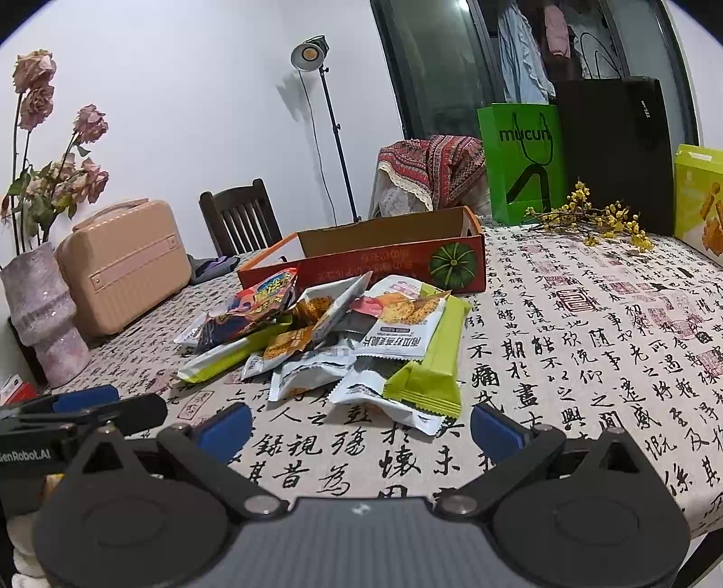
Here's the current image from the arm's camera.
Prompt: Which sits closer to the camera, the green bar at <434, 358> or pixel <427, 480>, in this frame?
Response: Pixel <427, 480>

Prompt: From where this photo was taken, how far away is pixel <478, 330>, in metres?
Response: ~0.317 m

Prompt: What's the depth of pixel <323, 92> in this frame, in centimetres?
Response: ~161.4 cm

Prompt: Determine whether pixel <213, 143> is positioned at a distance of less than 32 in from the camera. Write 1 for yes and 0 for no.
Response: 0

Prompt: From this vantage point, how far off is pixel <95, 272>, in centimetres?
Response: ~49.8 cm

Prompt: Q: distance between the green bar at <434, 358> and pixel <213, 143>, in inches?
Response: ~50.5 in

